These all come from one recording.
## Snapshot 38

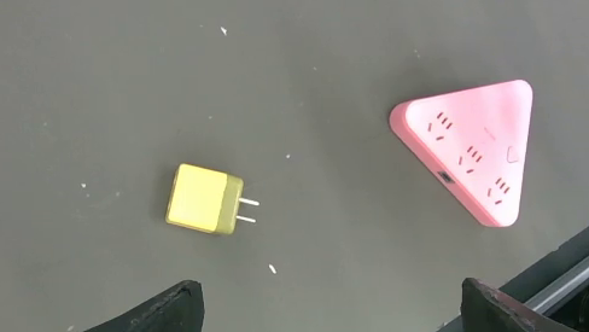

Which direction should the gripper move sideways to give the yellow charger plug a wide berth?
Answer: Right.
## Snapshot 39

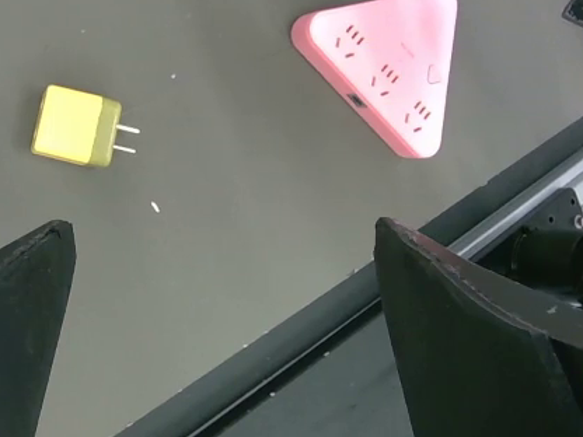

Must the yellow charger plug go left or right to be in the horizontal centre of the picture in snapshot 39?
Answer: Right.
